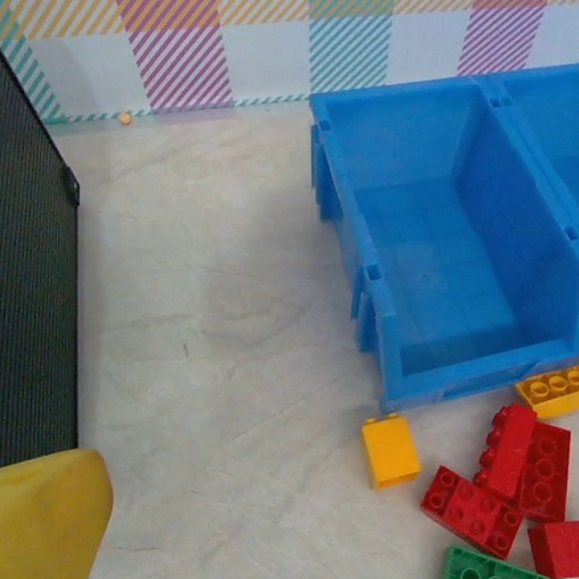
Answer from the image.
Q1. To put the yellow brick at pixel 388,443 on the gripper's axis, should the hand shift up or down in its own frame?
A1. Down.

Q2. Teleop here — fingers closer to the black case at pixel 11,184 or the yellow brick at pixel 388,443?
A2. The yellow brick.

